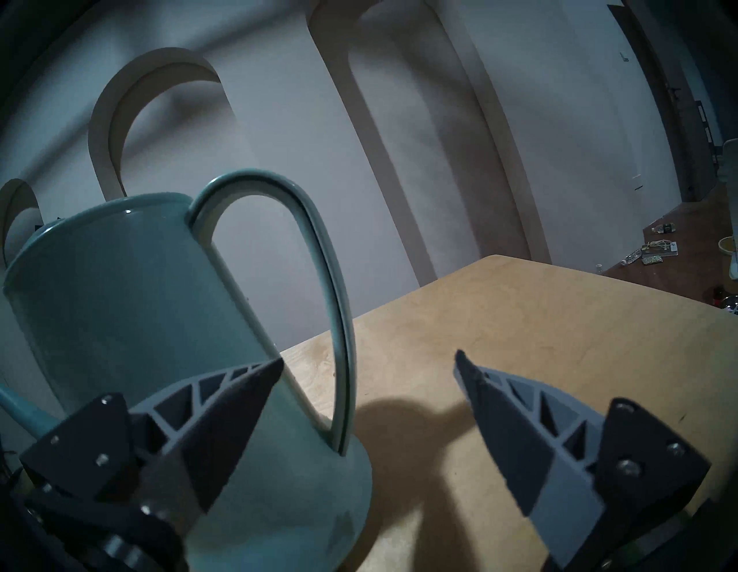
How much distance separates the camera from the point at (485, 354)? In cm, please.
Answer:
25
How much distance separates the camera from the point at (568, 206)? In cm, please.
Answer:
149
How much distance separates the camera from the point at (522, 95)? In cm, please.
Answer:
136
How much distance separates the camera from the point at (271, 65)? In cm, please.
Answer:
121
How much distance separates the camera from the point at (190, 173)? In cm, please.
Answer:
143
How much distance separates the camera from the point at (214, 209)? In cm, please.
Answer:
12
